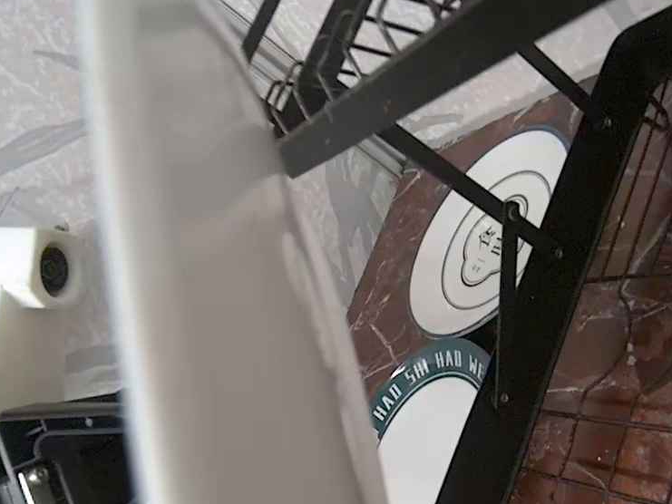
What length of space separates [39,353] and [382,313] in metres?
0.46

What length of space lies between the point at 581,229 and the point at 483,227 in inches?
7.39

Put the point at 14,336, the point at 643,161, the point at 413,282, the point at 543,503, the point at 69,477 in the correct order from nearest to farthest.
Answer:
the point at 69,477
the point at 14,336
the point at 543,503
the point at 643,161
the point at 413,282

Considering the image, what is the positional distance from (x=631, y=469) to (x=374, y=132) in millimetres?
241

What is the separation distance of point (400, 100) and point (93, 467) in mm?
171

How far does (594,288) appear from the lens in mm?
429

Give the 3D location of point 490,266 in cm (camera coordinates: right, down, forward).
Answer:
(14.0, 1.5, 54.6)

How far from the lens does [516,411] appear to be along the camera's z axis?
1.214 ft

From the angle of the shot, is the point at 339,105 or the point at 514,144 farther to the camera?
the point at 514,144

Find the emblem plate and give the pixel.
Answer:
[491,244]

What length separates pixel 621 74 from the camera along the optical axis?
429 millimetres

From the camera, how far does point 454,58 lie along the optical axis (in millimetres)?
183

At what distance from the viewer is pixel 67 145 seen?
2.437 ft

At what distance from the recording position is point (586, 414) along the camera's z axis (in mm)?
377

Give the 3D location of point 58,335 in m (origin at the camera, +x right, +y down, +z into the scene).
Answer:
(-0.121, 0.036, 0.277)

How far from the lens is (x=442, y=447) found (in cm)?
47.5

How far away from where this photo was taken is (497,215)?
370 millimetres

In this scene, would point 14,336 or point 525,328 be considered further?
point 525,328
